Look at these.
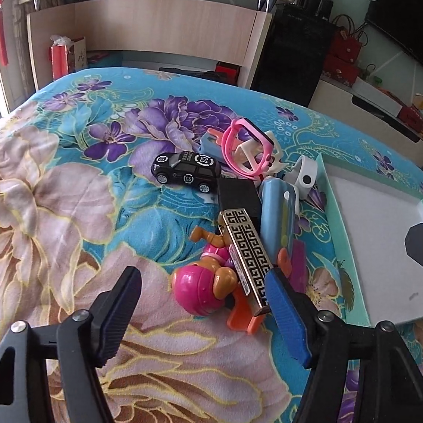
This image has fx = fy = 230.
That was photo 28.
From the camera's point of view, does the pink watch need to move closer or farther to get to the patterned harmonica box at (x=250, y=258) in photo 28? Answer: Closer.
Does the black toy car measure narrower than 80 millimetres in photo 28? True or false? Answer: True.
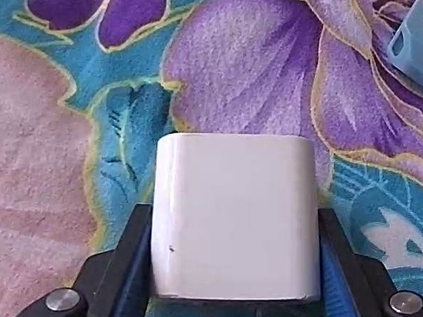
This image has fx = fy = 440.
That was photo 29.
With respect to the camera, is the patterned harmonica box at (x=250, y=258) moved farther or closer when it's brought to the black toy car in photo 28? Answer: Farther.
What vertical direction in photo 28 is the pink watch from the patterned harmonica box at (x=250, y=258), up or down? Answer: Up.
